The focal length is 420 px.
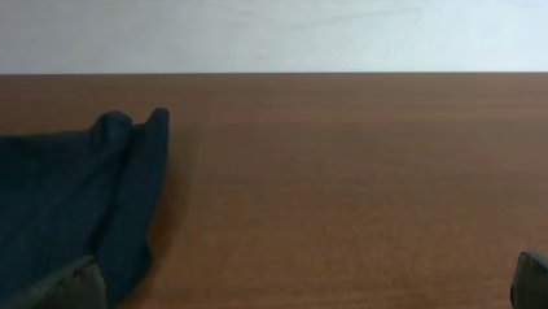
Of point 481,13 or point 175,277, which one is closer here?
point 175,277

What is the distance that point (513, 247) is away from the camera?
32.2 centimetres

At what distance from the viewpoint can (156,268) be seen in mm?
324

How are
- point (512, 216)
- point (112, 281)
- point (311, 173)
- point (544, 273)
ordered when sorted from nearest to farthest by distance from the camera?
point (544, 273) < point (112, 281) < point (512, 216) < point (311, 173)

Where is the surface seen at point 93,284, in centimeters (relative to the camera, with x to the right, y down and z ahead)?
(-3.9, 2.8, 9.7)

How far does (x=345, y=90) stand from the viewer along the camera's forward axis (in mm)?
565

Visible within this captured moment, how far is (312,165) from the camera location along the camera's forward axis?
1.394ft

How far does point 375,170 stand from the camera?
0.412 m

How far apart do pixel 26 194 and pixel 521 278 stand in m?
0.361

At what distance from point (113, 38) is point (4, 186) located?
0.305 meters

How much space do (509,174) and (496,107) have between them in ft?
0.488

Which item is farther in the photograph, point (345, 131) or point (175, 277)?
point (345, 131)

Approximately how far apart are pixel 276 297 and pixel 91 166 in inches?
7.47

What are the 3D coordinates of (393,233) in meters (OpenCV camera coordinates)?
(0.098, 0.064, 0.342)

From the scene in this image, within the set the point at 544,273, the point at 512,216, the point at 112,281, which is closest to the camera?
the point at 544,273

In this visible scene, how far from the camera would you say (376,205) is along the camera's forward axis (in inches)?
14.57

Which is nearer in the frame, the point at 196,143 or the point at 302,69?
the point at 196,143

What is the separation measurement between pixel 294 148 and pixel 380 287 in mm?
190

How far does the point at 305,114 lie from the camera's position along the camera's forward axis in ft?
1.672

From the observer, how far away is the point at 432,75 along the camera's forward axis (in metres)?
0.594

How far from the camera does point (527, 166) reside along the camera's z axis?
0.408 meters

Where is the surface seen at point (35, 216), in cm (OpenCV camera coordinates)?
(-16.6, 4.2, 31.2)

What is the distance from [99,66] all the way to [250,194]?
36.9 cm
